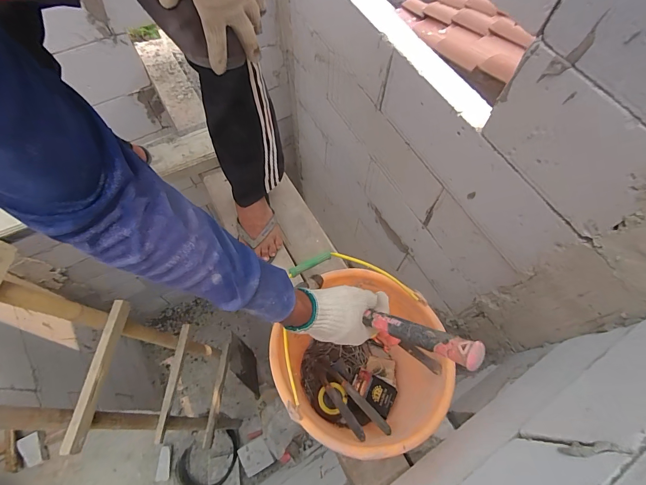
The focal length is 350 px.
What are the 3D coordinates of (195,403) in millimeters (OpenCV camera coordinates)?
(-855, 1079, 2330)

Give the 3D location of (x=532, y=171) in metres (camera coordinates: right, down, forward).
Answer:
(0.378, -0.128, 0.624)

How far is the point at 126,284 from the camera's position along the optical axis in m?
1.913

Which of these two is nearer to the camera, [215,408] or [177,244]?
[177,244]

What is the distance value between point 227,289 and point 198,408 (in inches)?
91.59

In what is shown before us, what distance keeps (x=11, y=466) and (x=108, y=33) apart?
2379mm

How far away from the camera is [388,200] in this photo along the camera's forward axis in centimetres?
116.6

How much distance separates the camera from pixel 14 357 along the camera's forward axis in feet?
4.262

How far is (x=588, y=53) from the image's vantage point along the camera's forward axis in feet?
1.539

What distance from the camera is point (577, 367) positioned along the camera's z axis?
64.2 centimetres

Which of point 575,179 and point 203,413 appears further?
point 203,413

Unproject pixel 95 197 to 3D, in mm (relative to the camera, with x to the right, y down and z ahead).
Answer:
(-172, -34, 263)

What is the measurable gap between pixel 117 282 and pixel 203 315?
855mm

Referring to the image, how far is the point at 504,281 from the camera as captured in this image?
0.825 m

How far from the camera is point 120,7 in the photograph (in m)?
1.043

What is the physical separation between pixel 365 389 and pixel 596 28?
0.663 meters

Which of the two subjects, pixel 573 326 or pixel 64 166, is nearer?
pixel 64 166

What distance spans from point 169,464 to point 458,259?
2190mm

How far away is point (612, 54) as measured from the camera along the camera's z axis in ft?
1.473

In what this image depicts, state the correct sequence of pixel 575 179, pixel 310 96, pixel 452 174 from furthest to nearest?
pixel 310 96 > pixel 452 174 > pixel 575 179

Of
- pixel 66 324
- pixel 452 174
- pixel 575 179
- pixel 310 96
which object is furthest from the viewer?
pixel 66 324

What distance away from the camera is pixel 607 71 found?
46.1 cm

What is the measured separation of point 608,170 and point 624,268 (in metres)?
0.171
